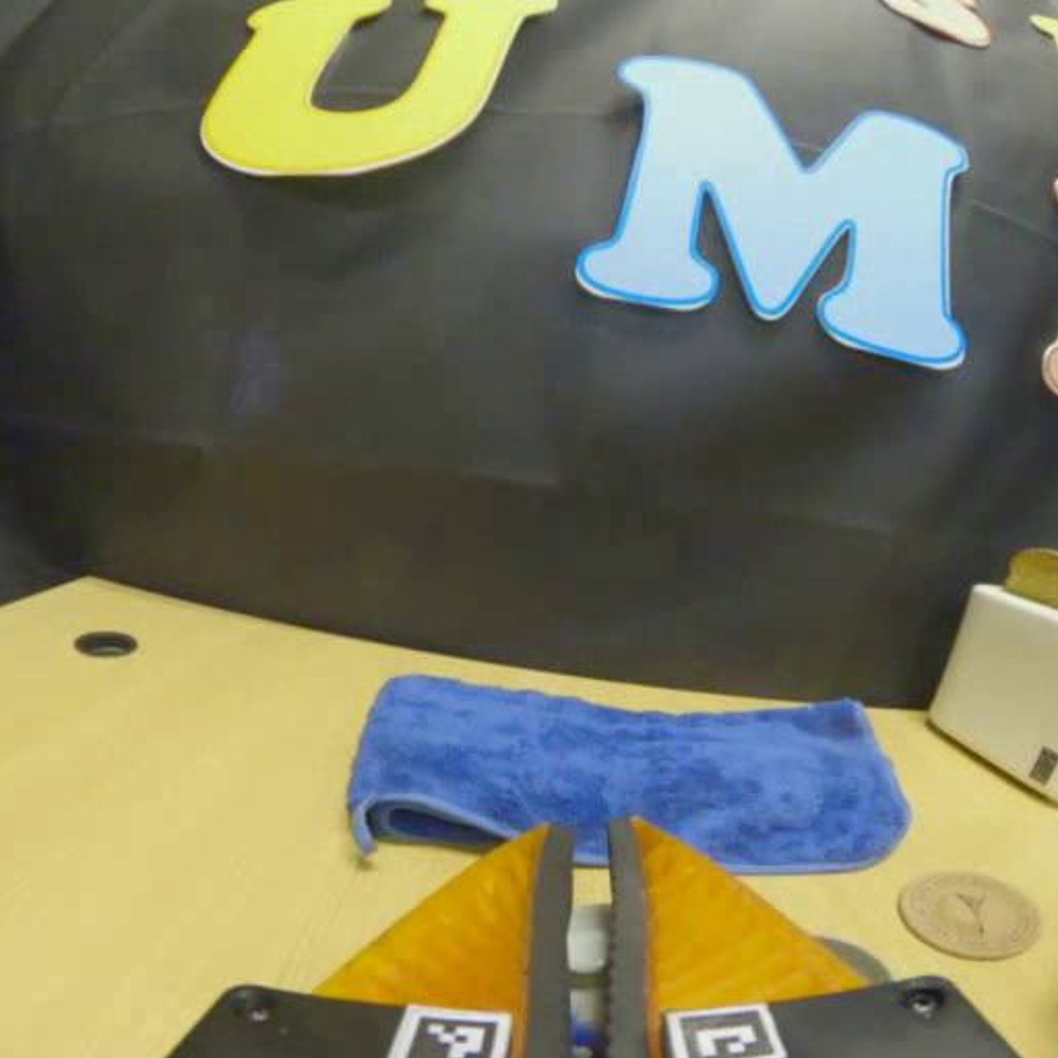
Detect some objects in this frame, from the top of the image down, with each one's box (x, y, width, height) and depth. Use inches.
1. blue letter M: [577, 56, 390, 314], 23.1 in
2. blue towel: [347, 676, 562, 198], 16.4 in
3. round wooden coaster: [899, 872, 140, 87], 11.5 in

